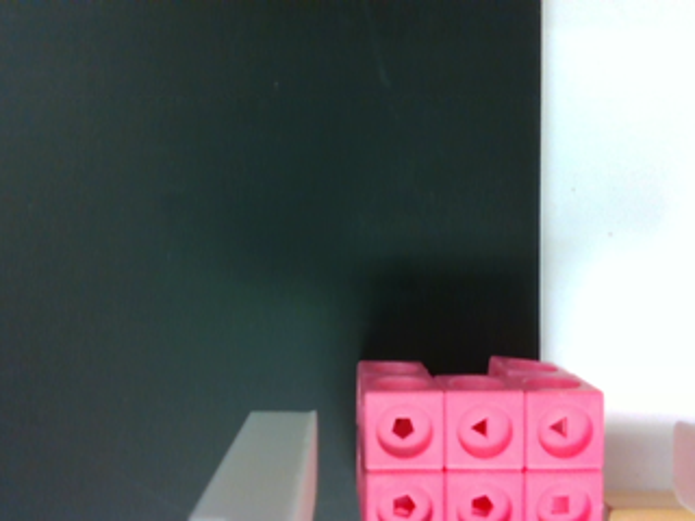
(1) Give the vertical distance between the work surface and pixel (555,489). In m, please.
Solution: around 0.039 m
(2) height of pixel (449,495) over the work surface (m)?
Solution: around 0.039 m
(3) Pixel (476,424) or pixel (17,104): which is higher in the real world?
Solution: pixel (476,424)
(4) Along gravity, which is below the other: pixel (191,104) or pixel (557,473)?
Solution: pixel (191,104)
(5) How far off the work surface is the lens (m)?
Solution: around 0.200 m
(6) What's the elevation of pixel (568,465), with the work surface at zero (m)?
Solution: around 0.040 m
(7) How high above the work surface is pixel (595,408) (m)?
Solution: around 0.040 m
